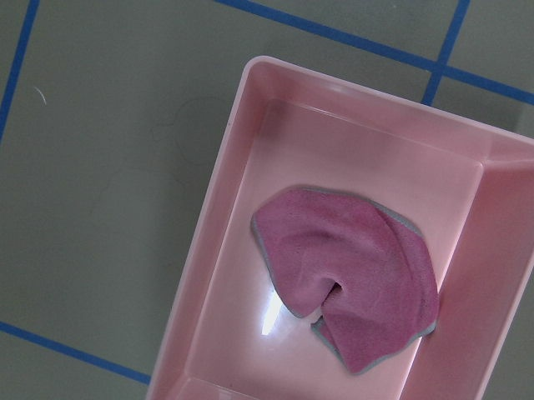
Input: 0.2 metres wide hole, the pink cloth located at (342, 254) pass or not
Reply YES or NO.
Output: YES
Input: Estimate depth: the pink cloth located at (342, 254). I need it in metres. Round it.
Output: 0.34 metres
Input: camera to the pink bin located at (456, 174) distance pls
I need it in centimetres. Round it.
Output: 37 centimetres
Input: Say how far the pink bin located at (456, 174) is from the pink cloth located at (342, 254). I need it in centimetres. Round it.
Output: 14 centimetres
